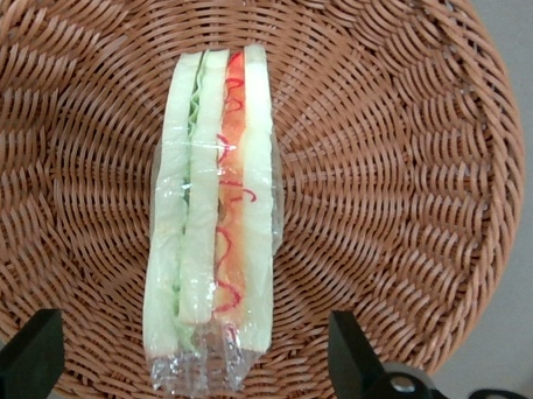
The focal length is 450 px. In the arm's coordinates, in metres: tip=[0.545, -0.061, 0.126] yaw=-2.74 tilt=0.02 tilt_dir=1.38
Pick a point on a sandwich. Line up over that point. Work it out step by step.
Sandwich: at (212, 225)
Spot straight below the gripper: (199, 317)
Error right in the picture ≈ 0.004 m
Error up in the picture ≈ 0.028 m
Picture right, in the arm's axes = (cos(yaw), sin(yaw)) = (cos(-2.74), sin(-2.74)) = (-0.920, -0.391)
Picture up, in the arm's axes = (-sin(yaw), cos(yaw)) = (0.391, -0.920)
Move = error right × picture right + error up × picture up = 0.004 × (-0.920, -0.391) + 0.028 × (0.391, -0.920) = (0.007, -0.027) m
Target = tip + move = (0.545, -0.061) + (0.007, -0.027) = (0.552, -0.088) m
Length of the move = √(0.007² + (-0.027)²) = 0.028 m
Lined up before moving (within 0.02 m)? 0.028 ≥ 0.02, so no
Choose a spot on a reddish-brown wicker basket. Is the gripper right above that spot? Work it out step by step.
Reddish-brown wicker basket: at (33, 120)
Spot straight below the gripper: (199, 317)
Error right in the picture ≈ -0.101 m
Error up in the picture ≈ 0.065 m
Picture right, in the arm's axes = (cos(yaw), sin(yaw)) = (cos(-2.74), sin(-2.74)) = (-0.920, -0.391)
Picture up, in the arm's axes = (-sin(yaw), cos(yaw)) = (0.391, -0.920)
Move = error right × picture right + error up × picture up = -0.101 × (-0.920, -0.391) + 0.065 × (0.391, -0.920) = (0.118, -0.020) m
Target = tip + move = (0.545, -0.061) + (0.118, -0.020) = (0.663, -0.081) m
Length of the move = √(0.118² + (-0.020)²) = 0.120 m
Lined up (within 0.02 m)? 0.120 ≥ 0.02, so no
